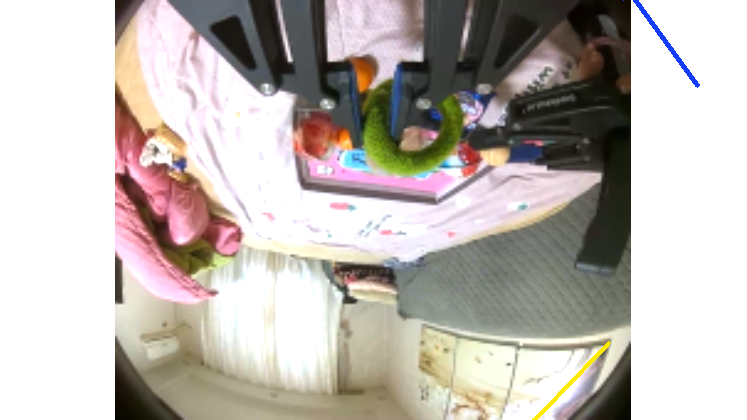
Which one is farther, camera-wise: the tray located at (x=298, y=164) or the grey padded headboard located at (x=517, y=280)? That would be the grey padded headboard.
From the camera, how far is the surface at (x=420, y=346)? 157.7cm from the camera.
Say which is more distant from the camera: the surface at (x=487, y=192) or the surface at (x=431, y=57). The surface at (x=487, y=192) lies farther out.
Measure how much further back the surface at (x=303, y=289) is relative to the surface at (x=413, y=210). About 184.9cm further away.
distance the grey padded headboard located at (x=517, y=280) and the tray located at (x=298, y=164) Just about 95.4cm.
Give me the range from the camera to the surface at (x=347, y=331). I'd estimate 234.8cm.
